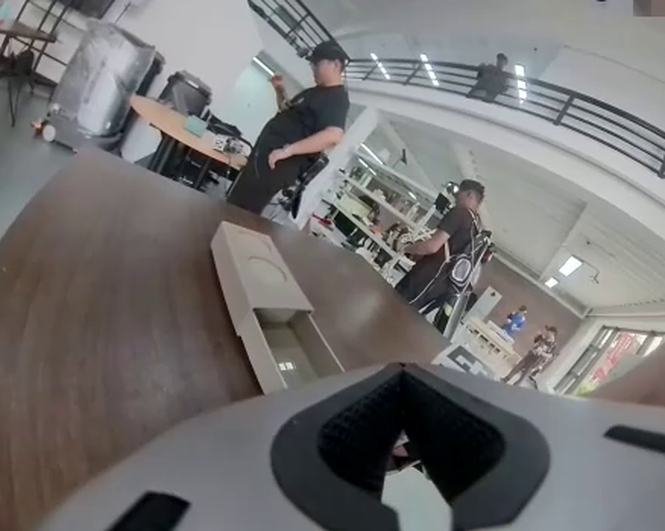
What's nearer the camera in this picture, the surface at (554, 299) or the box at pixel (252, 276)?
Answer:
Going with the box at pixel (252, 276).
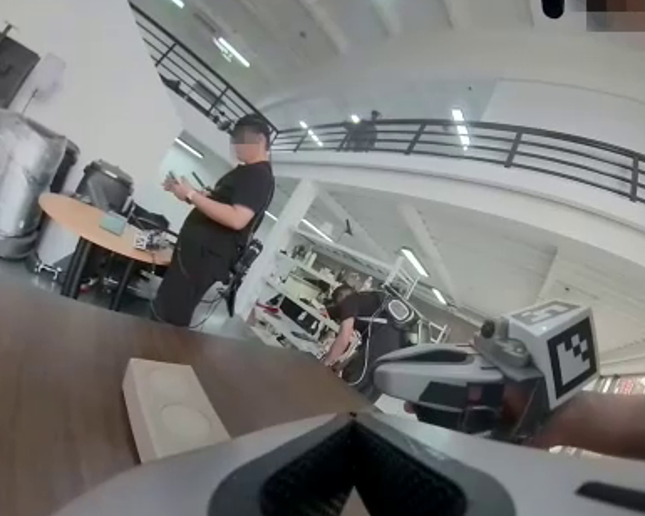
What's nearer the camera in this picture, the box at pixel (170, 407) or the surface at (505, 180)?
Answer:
Going with the box at pixel (170, 407).
